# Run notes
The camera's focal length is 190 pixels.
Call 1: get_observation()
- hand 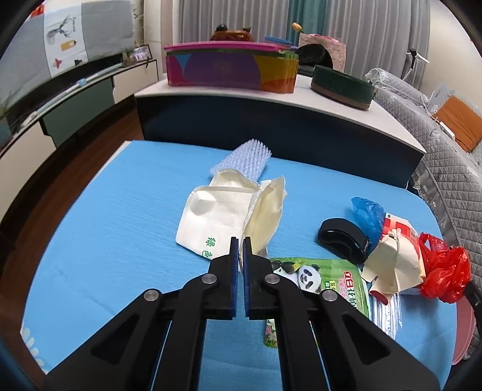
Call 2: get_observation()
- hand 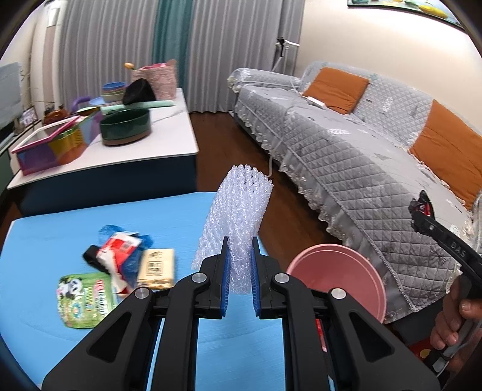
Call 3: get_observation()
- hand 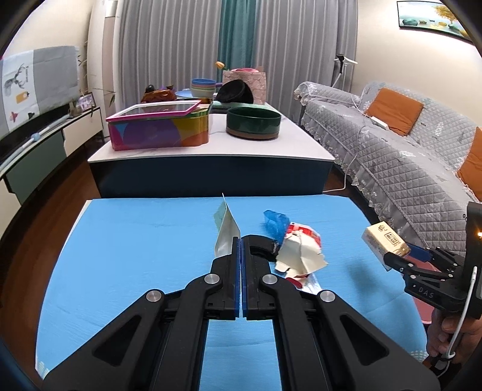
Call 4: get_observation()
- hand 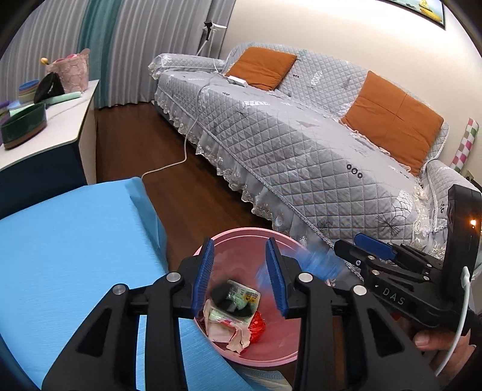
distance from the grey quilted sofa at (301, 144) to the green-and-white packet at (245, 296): 0.422 m
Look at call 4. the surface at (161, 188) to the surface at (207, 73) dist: 1.232 m
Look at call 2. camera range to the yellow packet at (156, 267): 0.232 m
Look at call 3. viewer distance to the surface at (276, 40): 1.500 m
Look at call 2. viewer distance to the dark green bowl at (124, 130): 0.337 m
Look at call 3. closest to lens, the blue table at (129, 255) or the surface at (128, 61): the blue table at (129, 255)
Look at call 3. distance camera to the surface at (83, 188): 0.918 m
